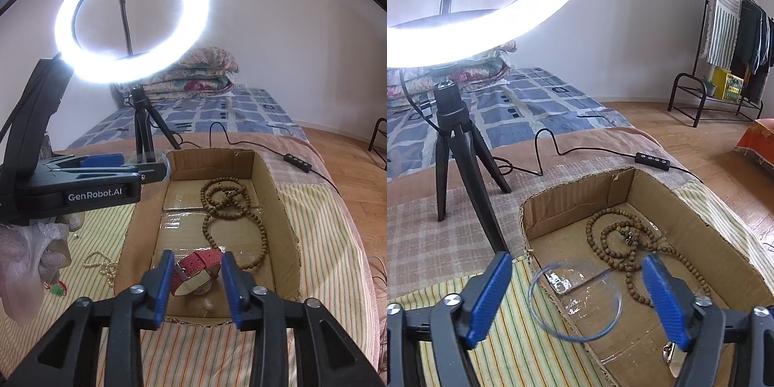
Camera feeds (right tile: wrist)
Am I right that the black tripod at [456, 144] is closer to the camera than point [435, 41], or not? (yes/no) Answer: No.
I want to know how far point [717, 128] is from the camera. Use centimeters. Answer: Looking through the camera, point [717, 128] is about 163 cm away.
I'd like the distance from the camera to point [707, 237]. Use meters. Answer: The depth of point [707, 237] is 0.22 m.
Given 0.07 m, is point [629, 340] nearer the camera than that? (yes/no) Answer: No.
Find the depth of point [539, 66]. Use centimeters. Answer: Point [539, 66] lies at roughly 131 cm from the camera.
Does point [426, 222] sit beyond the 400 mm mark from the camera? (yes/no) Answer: No.
